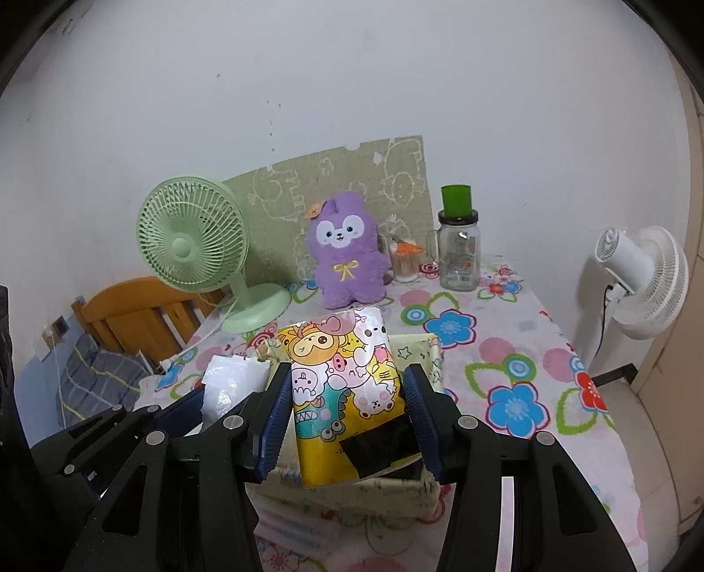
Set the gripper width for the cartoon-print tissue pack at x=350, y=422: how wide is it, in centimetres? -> Approximately 4 centimetres.
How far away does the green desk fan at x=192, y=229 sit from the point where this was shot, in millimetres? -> It's roughly 356 millimetres from the lens.
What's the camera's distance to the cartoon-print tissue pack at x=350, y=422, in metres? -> About 0.10 metres.
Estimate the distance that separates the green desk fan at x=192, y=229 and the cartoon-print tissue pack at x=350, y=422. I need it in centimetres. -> It's about 39 centimetres.
